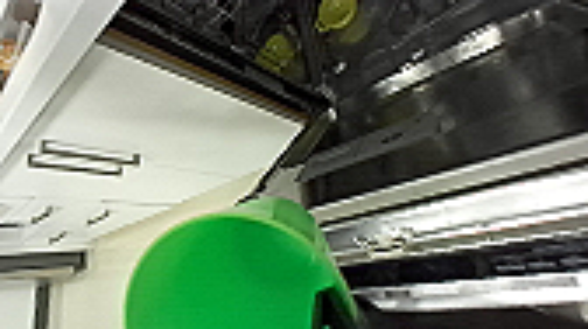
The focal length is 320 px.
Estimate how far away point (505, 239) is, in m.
0.248
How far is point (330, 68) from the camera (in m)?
0.987
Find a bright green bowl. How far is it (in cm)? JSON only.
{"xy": [222, 271], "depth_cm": 17.7}
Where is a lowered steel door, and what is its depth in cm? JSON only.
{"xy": [495, 211], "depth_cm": 25.3}
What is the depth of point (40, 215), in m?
1.404
